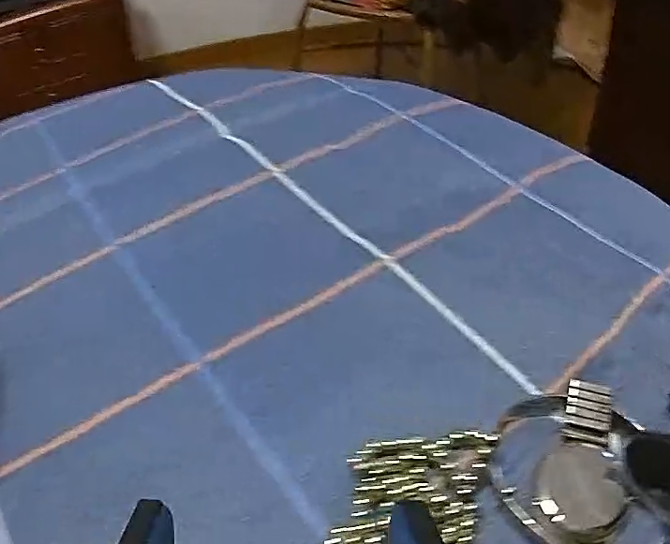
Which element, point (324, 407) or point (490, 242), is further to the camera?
point (490, 242)

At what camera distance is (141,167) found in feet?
1.03

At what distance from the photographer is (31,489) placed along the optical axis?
0.17m

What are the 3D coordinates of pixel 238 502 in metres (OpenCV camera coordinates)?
(-0.029, 0.071, 0.167)

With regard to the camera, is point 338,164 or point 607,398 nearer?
point 607,398

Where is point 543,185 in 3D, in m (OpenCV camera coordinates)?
(0.110, -0.048, 0.292)

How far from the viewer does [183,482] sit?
17.1 centimetres

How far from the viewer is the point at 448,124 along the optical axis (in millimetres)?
340

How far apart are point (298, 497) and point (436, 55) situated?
1.26 meters

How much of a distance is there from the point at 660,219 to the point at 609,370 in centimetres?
11.6

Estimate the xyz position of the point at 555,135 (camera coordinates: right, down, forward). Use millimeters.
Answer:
(682, -441, 1676)

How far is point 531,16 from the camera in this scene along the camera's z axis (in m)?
1.21

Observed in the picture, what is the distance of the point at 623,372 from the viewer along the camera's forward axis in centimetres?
20.1

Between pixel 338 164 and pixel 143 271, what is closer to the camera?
pixel 143 271

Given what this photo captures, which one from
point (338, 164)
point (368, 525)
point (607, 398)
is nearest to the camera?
point (368, 525)

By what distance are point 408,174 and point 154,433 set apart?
187 millimetres

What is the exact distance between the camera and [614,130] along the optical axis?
1.20 metres

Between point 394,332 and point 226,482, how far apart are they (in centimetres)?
8.7

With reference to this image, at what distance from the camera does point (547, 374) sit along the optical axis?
0.668 feet

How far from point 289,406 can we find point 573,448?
0.10 metres

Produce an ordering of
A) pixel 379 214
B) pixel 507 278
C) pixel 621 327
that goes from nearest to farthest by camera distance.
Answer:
pixel 621 327 < pixel 507 278 < pixel 379 214

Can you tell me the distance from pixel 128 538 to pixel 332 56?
6.931ft

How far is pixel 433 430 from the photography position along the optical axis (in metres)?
0.19
